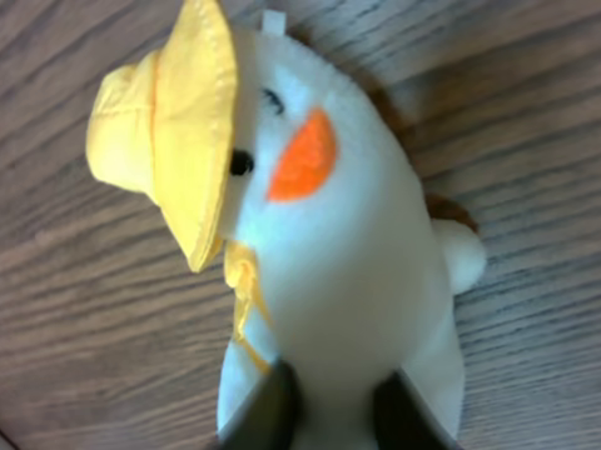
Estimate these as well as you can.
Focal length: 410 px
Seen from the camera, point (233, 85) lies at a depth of 78 millimeters.
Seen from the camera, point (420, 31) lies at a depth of 102 millimeters.
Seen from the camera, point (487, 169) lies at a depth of 111 millimeters.
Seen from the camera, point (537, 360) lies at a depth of 133 millimeters.
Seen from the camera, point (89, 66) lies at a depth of 126 millimeters.
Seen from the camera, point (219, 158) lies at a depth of 79 millimeters.
